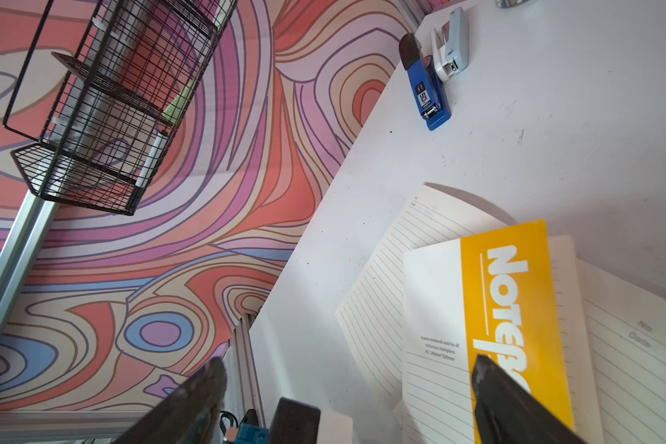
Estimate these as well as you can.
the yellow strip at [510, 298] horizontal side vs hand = right
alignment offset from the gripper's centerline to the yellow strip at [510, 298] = right: 0.12 meters; down: 0.04 meters
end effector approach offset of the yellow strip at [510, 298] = 0.09 meters
